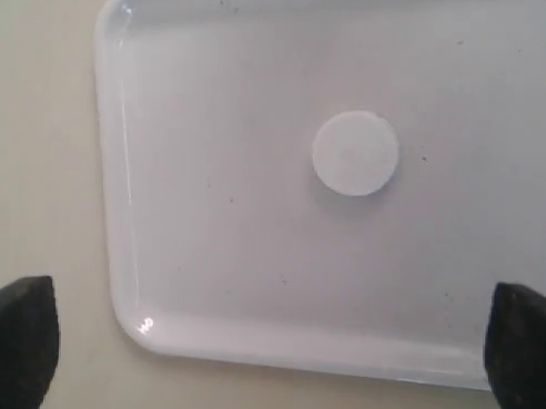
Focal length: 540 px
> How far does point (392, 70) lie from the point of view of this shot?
Estimated at 10 inches.
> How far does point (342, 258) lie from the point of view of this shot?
Estimated at 11 inches.
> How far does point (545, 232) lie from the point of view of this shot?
Estimated at 10 inches.
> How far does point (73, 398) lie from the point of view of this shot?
Estimated at 13 inches.
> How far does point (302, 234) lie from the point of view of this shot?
Estimated at 11 inches.
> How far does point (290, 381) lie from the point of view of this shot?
Estimated at 12 inches.
